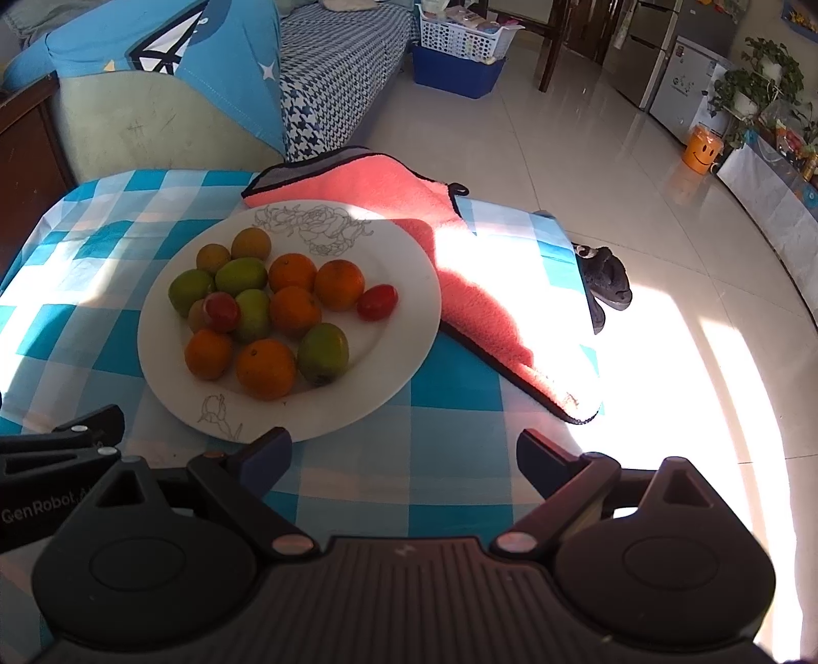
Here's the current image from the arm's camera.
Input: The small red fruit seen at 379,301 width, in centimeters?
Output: 2.6 centimeters
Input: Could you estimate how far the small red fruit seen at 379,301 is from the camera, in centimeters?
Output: 22.8 centimeters
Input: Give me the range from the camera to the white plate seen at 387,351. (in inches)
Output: 8.6 inches
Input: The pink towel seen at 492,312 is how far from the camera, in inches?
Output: 9.1 inches
